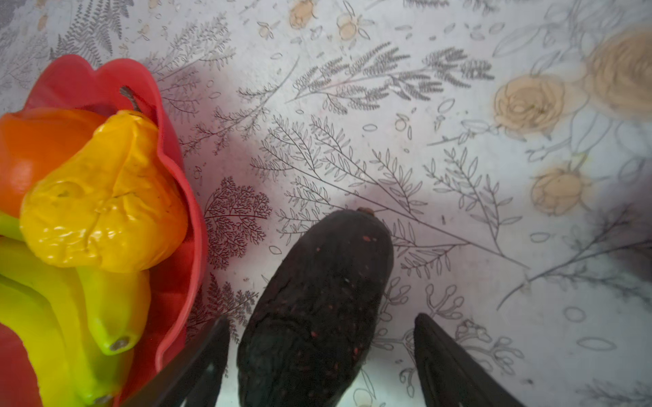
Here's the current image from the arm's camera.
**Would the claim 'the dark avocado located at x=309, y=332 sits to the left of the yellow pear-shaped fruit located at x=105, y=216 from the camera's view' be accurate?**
no

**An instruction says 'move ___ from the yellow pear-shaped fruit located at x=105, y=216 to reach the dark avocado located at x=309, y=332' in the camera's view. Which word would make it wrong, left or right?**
left

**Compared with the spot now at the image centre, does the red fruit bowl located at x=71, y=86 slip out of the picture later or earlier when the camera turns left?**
later

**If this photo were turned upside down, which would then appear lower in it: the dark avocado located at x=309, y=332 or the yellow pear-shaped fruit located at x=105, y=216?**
the yellow pear-shaped fruit

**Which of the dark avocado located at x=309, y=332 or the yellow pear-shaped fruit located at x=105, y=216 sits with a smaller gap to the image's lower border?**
the dark avocado

